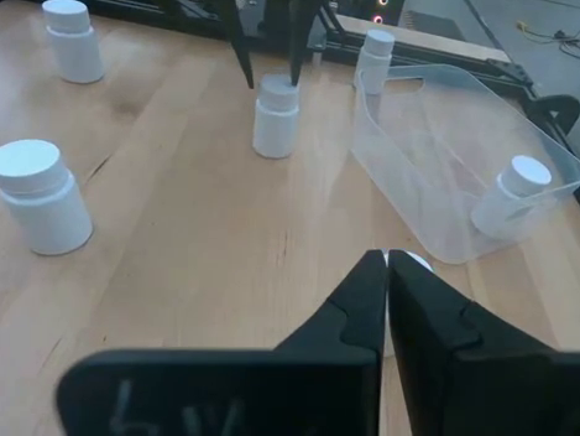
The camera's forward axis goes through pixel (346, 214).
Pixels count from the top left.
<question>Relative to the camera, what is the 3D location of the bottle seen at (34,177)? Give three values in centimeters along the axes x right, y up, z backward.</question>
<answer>(-17.9, 1.9, -23.0)</answer>
